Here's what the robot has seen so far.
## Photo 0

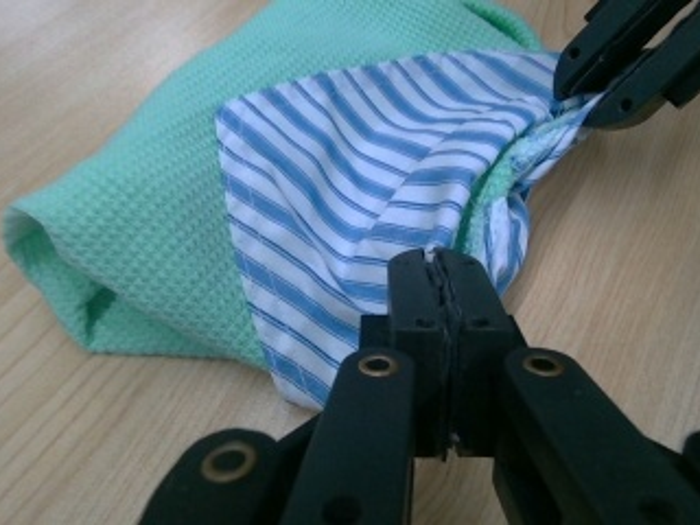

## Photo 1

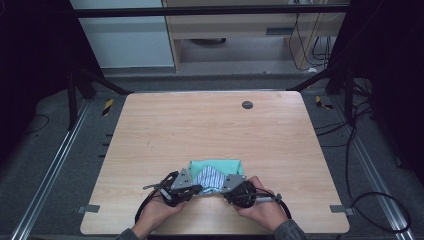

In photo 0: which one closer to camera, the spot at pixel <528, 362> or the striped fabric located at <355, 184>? the spot at pixel <528, 362>
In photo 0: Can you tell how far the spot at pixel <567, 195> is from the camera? 5.8 inches
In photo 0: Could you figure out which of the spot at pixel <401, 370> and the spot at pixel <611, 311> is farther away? the spot at pixel <611, 311>
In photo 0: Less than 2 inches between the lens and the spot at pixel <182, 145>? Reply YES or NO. NO
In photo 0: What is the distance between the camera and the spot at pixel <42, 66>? 7.9 inches
